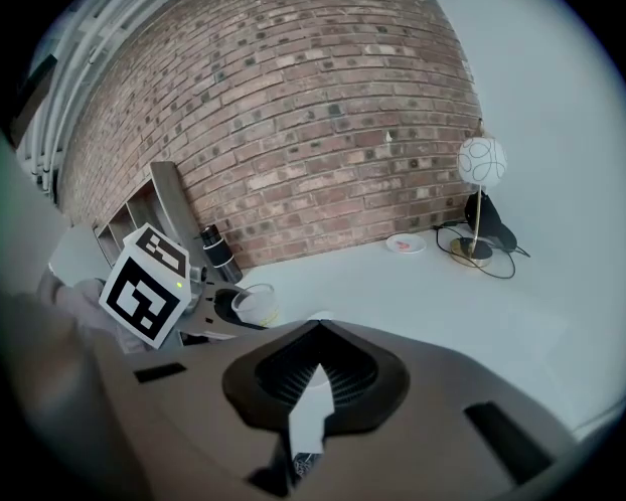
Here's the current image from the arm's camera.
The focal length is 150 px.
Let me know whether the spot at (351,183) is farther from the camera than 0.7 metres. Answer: no
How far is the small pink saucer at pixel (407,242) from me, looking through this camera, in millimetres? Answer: 525 millimetres
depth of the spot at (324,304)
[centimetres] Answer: 40.0 centimetres
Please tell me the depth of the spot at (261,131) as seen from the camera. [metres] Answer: 0.430 metres
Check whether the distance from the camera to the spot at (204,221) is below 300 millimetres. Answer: no
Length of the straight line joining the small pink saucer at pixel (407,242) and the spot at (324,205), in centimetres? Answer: 34.7 centimetres
